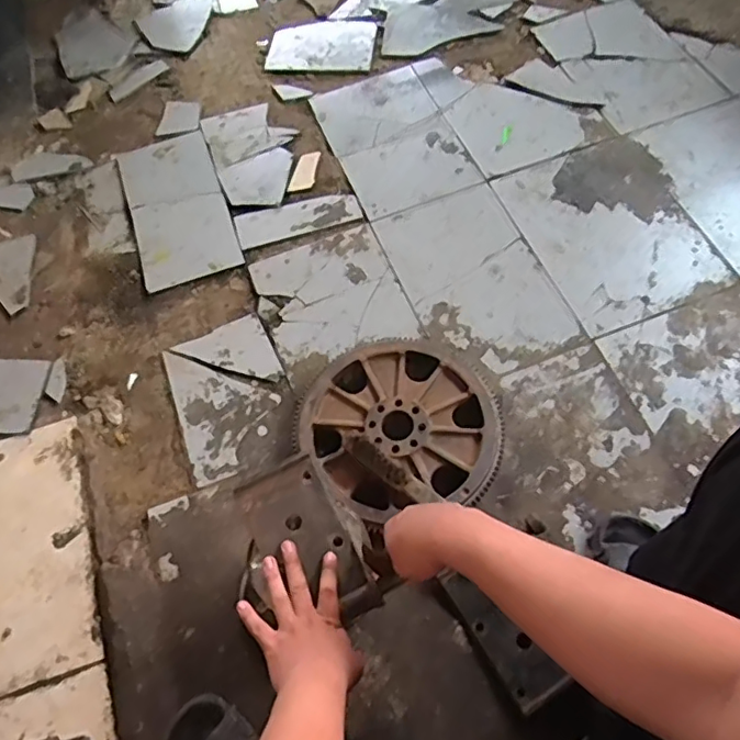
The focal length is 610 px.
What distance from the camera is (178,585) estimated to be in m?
0.875

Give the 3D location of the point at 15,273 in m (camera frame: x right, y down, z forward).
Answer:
(-0.661, -0.179, 1.139)

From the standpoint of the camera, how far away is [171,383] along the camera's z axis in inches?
40.17

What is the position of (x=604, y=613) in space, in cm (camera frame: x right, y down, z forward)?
(17.2, 17.8, 44.8)

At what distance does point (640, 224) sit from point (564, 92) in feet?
1.211

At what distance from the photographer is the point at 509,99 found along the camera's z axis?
4.071 feet

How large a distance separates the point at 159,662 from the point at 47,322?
627 millimetres

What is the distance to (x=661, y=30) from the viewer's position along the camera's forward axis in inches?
49.03

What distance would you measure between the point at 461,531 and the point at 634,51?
115.9 cm

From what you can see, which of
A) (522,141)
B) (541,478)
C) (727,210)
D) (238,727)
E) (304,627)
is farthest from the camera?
(522,141)

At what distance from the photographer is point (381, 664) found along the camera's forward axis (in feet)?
2.612

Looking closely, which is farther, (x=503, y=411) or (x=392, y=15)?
(x=392, y=15)

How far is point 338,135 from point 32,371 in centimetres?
72.8

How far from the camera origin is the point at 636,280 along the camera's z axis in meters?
1.030

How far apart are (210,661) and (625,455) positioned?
66.1 centimetres

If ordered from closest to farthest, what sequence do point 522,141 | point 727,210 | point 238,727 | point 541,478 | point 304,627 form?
point 304,627 < point 238,727 < point 541,478 < point 727,210 < point 522,141

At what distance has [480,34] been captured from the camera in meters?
1.301

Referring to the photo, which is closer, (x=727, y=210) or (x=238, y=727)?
(x=238, y=727)

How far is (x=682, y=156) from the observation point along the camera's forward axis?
1.080 meters

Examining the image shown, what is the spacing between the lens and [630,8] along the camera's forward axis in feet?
4.208

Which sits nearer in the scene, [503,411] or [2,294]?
[503,411]

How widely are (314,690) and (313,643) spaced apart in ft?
0.293

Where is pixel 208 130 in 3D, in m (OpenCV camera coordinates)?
(-0.334, -0.495, 1.261)
